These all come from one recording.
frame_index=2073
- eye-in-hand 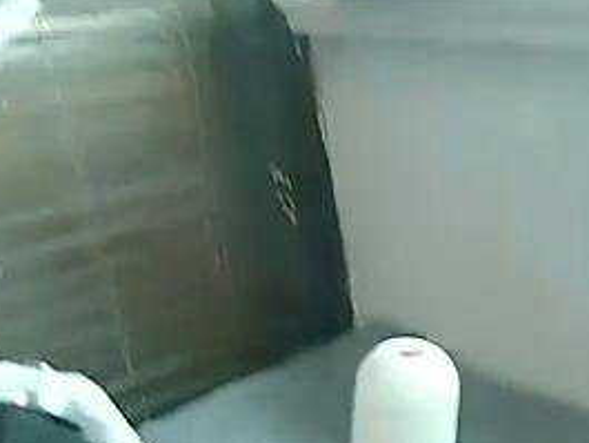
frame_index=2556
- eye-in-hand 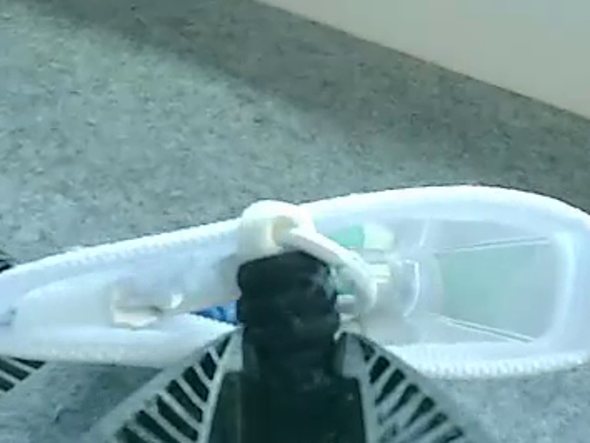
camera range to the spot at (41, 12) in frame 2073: 728 mm.
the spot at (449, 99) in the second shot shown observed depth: 494 mm.
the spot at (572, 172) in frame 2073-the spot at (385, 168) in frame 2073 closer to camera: The spot at (572, 172) in frame 2073.
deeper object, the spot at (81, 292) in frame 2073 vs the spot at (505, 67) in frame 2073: The spot at (81, 292) in frame 2073.
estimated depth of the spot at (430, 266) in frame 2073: 766 mm.
